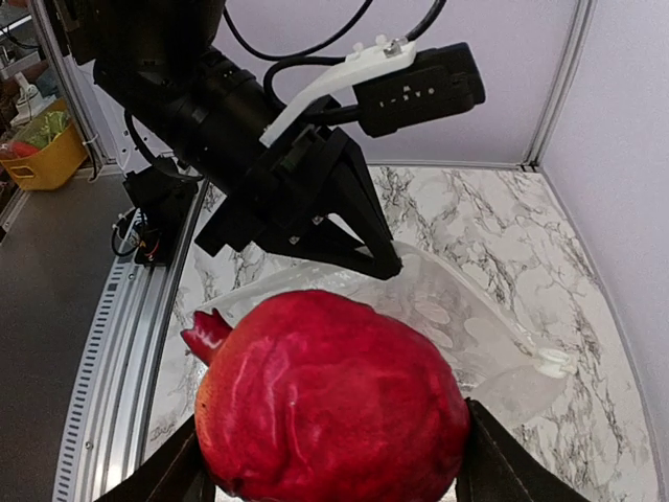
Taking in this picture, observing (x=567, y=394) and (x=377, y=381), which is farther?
(x=567, y=394)

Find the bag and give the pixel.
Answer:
(470, 319)

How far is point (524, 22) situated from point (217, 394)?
0.76 metres

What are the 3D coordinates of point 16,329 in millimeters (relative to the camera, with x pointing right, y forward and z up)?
(-542, 457, -143)

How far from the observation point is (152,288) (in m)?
0.52

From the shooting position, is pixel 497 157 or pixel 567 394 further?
pixel 497 157

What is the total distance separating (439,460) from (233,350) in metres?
0.05

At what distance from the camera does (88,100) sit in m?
0.62

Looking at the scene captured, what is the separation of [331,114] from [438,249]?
17.13 inches

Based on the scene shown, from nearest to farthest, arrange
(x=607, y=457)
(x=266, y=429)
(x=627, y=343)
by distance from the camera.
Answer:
(x=266, y=429), (x=607, y=457), (x=627, y=343)

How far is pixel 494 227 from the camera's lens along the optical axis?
23.08 inches

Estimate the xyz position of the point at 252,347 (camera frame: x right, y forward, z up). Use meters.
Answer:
(-0.016, 0.076, -0.022)

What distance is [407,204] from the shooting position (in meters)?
0.62

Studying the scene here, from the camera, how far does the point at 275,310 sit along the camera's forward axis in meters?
0.08

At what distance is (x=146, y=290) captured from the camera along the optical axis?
51.6 cm

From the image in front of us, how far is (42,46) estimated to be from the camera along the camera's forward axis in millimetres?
504

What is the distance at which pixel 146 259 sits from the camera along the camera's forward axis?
547 mm

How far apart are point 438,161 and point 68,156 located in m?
0.86

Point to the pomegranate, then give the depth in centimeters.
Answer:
(332, 403), 6.7 centimeters
